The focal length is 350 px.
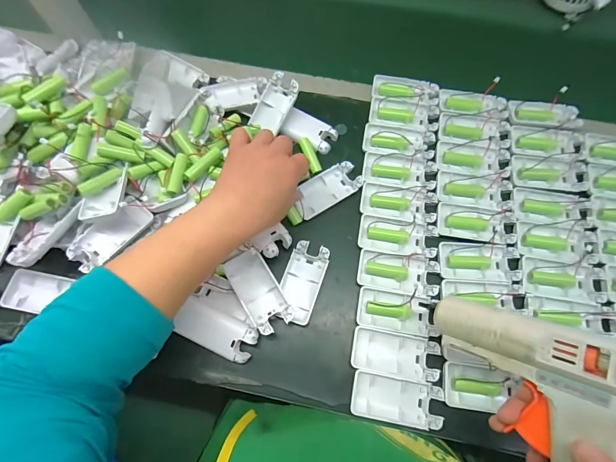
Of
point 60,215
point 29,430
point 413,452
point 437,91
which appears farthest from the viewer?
point 437,91

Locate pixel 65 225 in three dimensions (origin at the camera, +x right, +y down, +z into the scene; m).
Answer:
(-0.272, -0.007, 0.388)

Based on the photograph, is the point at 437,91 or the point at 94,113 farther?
the point at 437,91

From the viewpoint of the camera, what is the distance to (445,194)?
45.1 centimetres

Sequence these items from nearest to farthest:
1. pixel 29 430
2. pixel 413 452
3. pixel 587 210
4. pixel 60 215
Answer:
pixel 29 430 → pixel 413 452 → pixel 60 215 → pixel 587 210

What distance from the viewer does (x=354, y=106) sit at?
50.8cm

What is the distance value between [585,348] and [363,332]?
19.9 centimetres

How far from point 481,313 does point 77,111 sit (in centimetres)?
48.4

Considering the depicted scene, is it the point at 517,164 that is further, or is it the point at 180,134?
the point at 517,164

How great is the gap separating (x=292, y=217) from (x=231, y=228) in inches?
5.21

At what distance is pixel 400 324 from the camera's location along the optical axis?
0.40 meters

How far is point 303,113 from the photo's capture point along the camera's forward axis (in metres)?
0.47

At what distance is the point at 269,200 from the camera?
33.7 centimetres

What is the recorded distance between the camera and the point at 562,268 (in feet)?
1.39

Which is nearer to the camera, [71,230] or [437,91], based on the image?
[71,230]

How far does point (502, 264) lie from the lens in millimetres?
424

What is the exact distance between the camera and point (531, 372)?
0.28 metres

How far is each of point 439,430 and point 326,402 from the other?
11.8 cm

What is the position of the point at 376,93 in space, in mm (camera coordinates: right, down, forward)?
(99, -199, 500)

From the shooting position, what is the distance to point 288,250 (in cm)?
41.9

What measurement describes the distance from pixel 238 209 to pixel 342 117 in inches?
10.16

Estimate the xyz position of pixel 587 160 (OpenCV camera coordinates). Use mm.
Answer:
(371, -94, 460)

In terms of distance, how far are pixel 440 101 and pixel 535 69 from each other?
0.821 feet
